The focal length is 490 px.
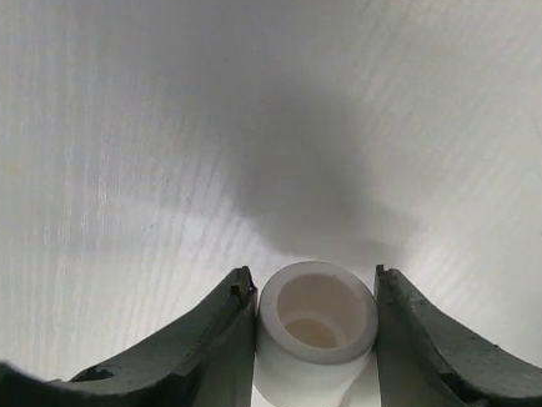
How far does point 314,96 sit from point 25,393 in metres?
0.109

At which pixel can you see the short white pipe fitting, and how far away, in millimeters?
(315, 333), 136 millimeters

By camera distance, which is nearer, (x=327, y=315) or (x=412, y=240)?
(x=327, y=315)

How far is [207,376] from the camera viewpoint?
7.7cm

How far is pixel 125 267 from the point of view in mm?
171

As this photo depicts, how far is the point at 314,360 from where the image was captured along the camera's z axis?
0.124 m

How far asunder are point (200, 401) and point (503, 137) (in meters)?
0.117

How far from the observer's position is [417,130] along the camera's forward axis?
0.457 ft

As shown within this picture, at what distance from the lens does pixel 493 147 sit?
0.472 ft

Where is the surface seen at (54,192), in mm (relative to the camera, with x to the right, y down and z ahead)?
(-63, -3, 150)

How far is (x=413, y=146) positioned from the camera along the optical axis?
0.468 feet

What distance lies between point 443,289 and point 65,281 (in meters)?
0.138

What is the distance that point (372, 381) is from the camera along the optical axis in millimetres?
135

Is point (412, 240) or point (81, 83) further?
point (412, 240)

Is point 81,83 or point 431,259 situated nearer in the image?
point 81,83

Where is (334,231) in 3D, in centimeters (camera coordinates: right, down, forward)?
(2.1, 0.9, 16.3)

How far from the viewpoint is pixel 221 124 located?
13.7 centimetres
